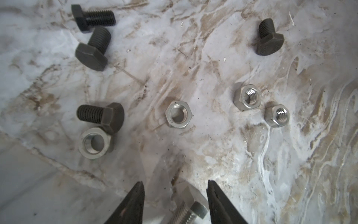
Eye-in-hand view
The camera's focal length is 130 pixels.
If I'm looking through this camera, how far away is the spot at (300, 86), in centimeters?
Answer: 15.3 cm
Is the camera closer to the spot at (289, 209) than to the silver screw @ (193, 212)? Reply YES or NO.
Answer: NO
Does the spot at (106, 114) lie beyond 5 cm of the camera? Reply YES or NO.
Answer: YES
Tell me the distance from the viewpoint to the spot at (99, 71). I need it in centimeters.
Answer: 11.9 cm
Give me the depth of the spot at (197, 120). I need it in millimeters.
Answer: 129 mm
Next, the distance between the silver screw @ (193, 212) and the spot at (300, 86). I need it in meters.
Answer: 0.182 m
